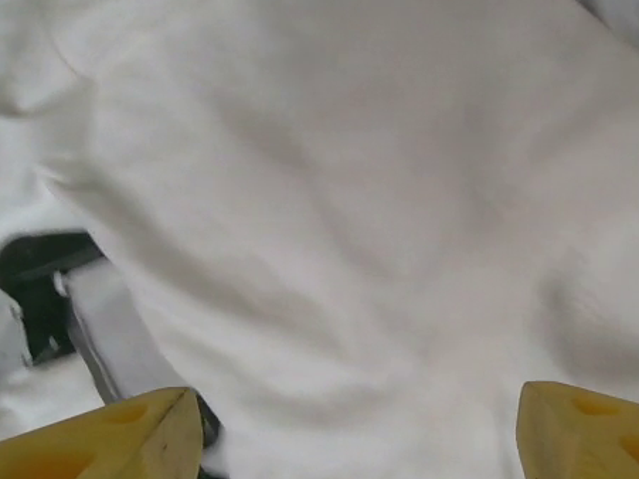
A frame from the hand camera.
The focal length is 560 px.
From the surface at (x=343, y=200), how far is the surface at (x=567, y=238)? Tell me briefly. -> Best guess: 3.1 inches.
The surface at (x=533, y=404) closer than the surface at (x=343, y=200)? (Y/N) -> Y
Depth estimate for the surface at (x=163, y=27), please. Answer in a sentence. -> It's 9.1 inches away.
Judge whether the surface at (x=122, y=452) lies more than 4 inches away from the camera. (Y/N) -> N
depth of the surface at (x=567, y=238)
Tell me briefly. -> 6.8 inches from the camera.
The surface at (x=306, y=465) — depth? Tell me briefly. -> Close to 8.4 inches.
